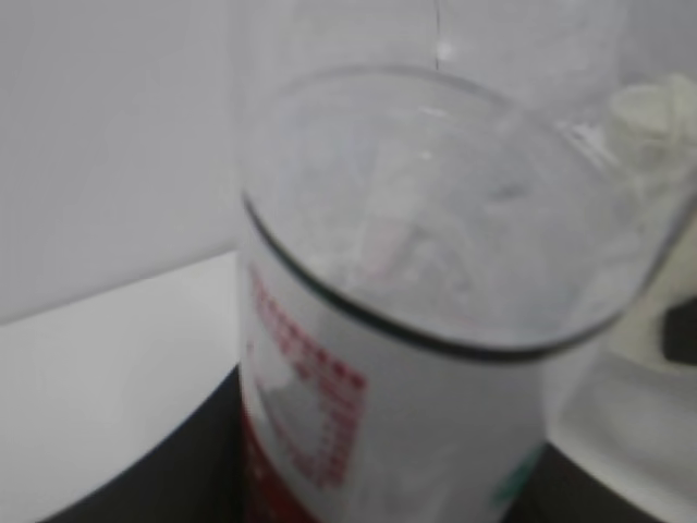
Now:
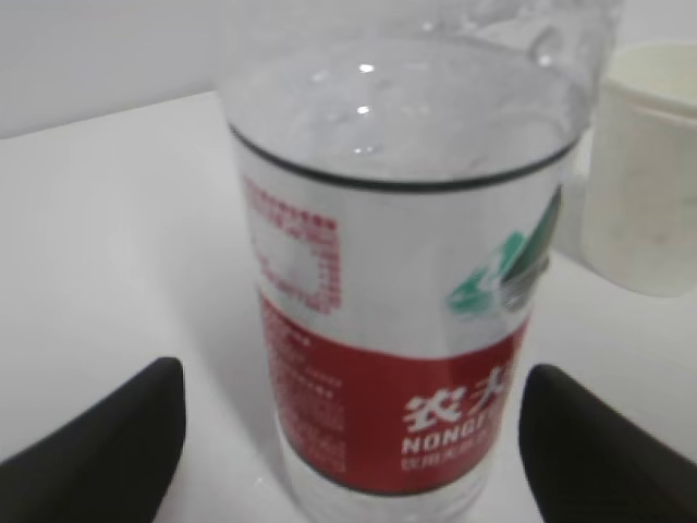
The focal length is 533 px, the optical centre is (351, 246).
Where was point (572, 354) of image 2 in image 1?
out of view
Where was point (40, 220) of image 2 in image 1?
[51, 428]
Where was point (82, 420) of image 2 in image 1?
on the gripper
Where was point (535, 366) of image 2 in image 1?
on the gripper
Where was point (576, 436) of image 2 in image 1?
on the gripper
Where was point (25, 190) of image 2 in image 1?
[36, 392]
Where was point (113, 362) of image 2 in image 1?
out of view
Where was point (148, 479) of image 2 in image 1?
on the gripper
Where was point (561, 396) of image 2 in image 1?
on the gripper
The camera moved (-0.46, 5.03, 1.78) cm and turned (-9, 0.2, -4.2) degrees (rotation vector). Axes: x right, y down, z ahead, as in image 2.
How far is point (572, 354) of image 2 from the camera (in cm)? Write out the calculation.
Same point in image 1: out of view, so can't triangulate
Estimated depth ≈ 22.8 cm
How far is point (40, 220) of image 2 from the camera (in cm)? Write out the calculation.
Same point in image 1: (51, 428)
Lens distortion: small
With the camera's turn undone = (51, 428) rotated by (9, -0.2, 4.2) degrees = (50, 318)
Disparity in y = 318 - 220 = 98 px
Pixels from centre = 318 - 246 = 72 px
Depth = (focal length × move down - pixels from centre × move ahead) / disparity = (533 × 5.03 - 72 × 1.78) / 98 = (2680.99 - 128.16) / 98 = 2552.83 / 98 = 26.0 cm
